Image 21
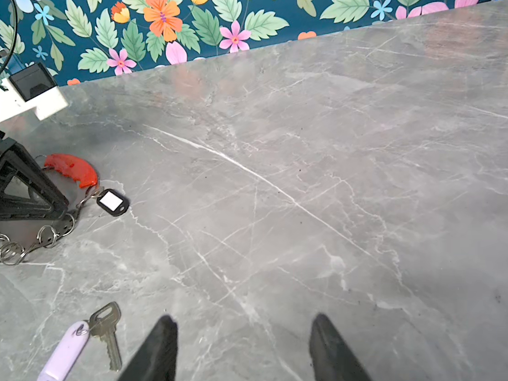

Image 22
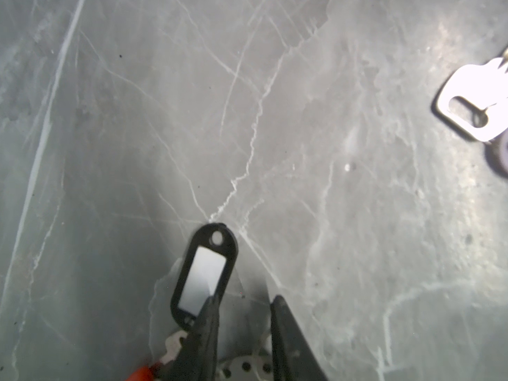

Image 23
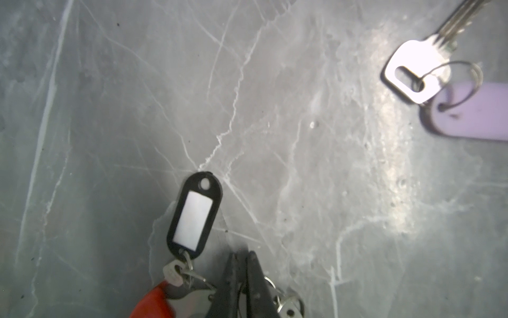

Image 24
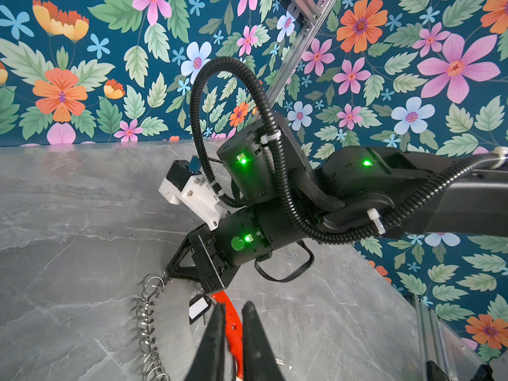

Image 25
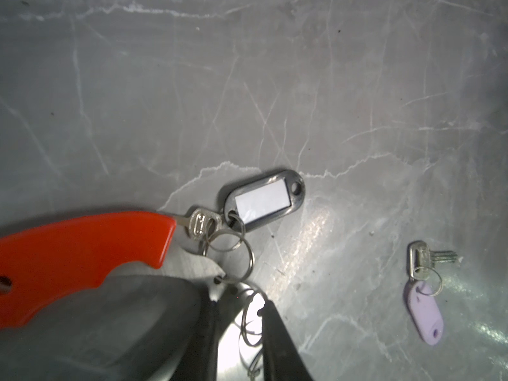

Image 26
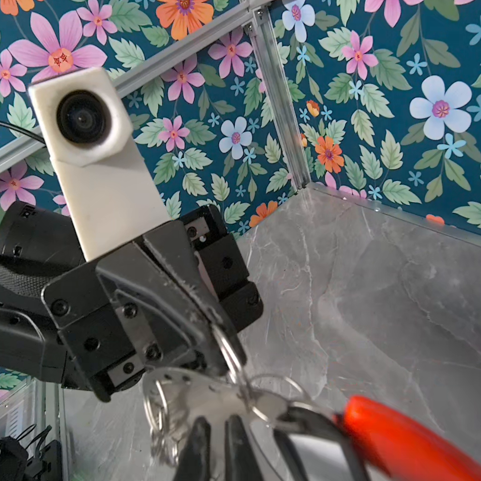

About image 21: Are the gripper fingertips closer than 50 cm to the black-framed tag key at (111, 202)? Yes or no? yes
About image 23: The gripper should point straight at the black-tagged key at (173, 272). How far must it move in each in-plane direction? 4.1 cm left and 1.6 cm down should do it.
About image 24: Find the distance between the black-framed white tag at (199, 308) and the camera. I'd estimate 30.1 cm.
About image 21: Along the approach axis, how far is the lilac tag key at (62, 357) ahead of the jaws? Approx. 8.4 cm.
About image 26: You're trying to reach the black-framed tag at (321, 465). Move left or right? From what I can see, right.
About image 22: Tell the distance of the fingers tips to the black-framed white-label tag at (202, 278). My estimate: 2.6 cm.
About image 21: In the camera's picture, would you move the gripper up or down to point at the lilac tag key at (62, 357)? Down, toward the lilac tag key at (62, 357).
